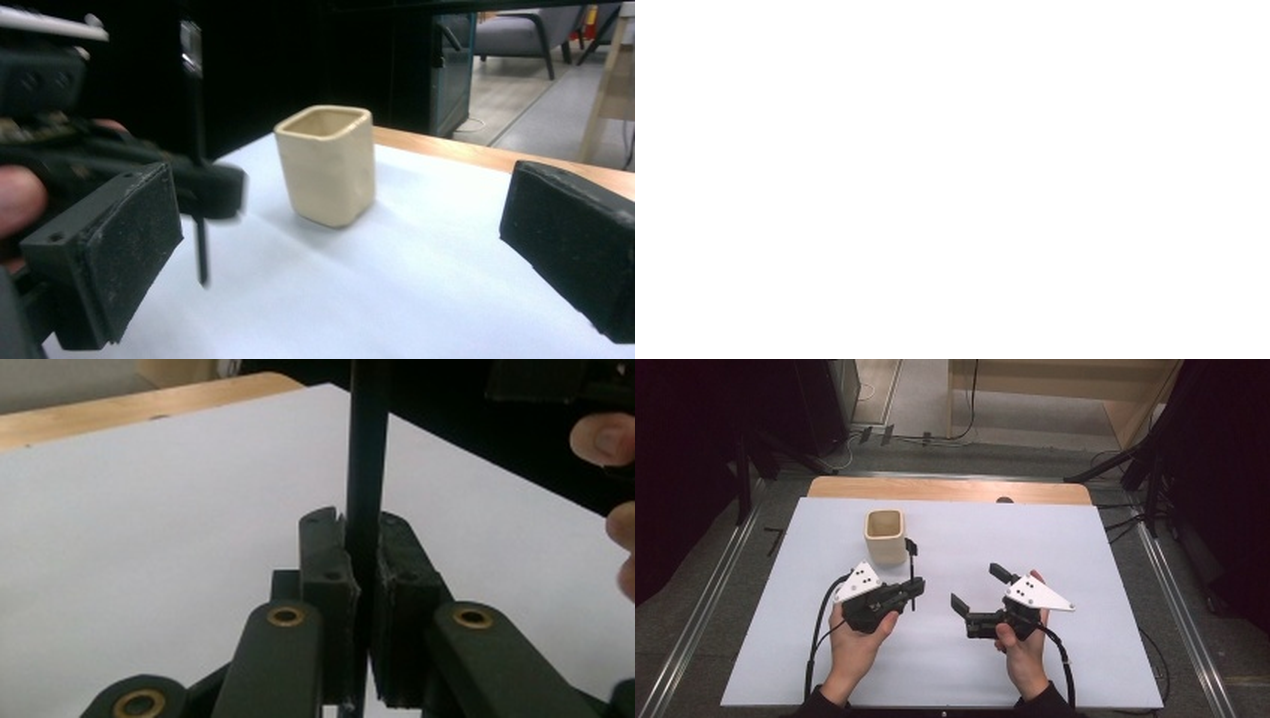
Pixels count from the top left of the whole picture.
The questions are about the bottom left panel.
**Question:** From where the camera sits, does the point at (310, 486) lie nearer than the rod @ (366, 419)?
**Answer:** no

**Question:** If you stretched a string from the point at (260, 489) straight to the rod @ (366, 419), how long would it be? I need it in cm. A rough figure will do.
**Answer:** 31 cm

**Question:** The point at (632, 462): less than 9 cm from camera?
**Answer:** no

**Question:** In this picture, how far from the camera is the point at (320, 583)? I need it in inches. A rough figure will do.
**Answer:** 3 in

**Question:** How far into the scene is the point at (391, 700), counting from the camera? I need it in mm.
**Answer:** 87 mm

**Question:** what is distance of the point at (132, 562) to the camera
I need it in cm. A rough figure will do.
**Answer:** 29 cm

